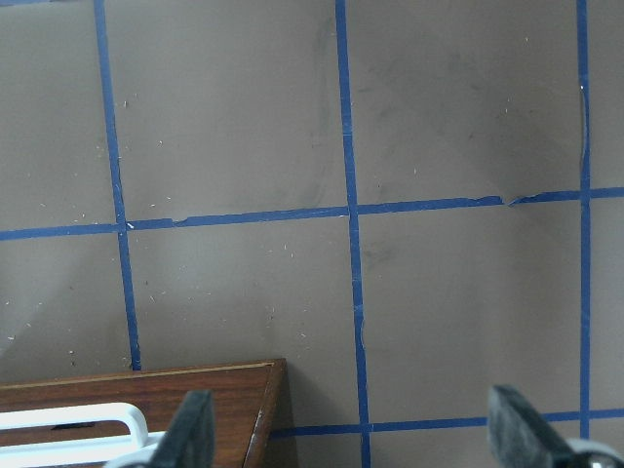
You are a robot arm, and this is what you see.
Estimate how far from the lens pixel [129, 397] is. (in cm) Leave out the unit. 44.7
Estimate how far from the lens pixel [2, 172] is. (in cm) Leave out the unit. 47.3
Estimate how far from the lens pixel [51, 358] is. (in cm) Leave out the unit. 49.4
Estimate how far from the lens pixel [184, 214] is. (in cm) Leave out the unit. 47.4
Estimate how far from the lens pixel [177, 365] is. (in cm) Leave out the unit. 49.2
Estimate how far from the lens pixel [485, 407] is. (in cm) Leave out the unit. 48.7
